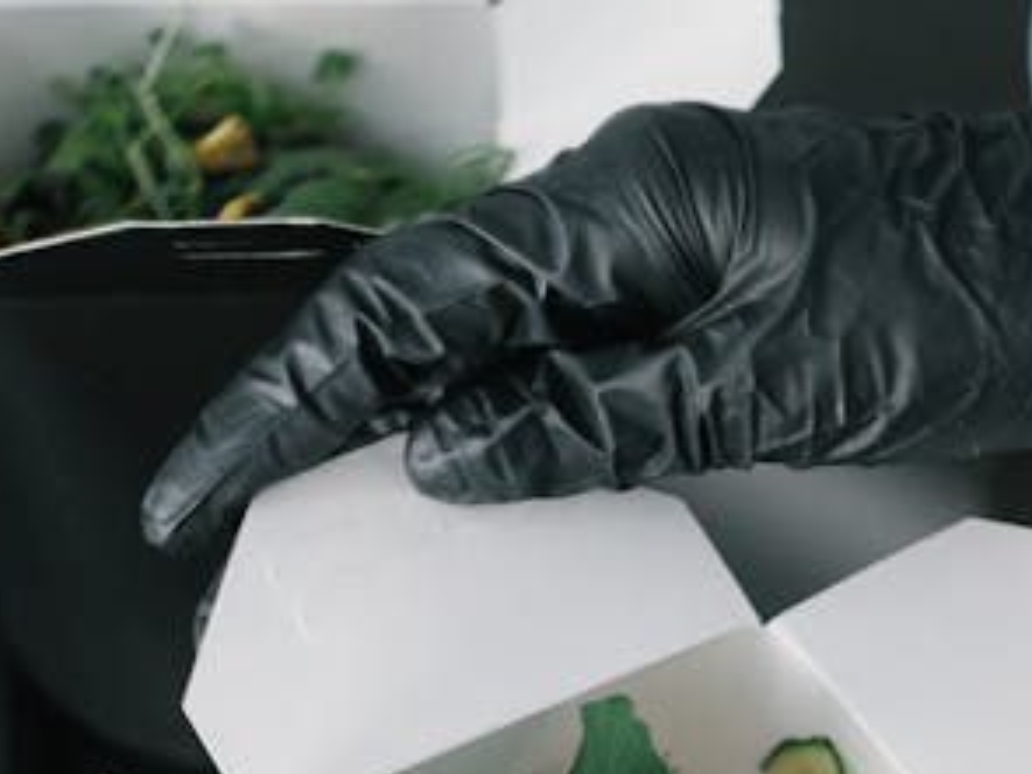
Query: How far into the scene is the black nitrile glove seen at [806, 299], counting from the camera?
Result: The photo places the black nitrile glove seen at [806, 299] at a depth of 84.7 centimeters.
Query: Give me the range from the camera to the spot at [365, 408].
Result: The spot at [365, 408] is at a depth of 82.1 centimeters.
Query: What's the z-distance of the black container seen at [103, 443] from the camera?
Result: The distance from the camera to the black container seen at [103, 443] is 85.3 centimeters.
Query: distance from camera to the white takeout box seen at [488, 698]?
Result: The distance between the lens and the white takeout box seen at [488, 698] is 79.6 centimeters.
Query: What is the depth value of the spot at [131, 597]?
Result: Relative to the camera, the spot at [131, 597] sits at a depth of 85.7 centimeters.
